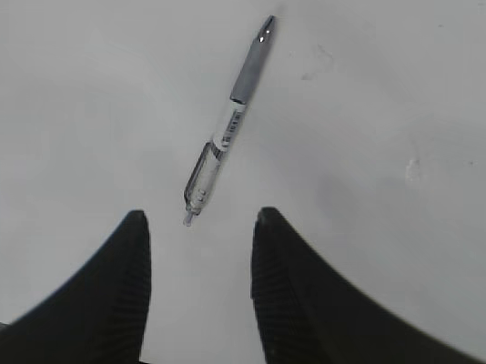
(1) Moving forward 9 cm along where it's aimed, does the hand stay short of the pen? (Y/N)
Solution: Y
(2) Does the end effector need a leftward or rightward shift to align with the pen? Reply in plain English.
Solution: Hmm, right.
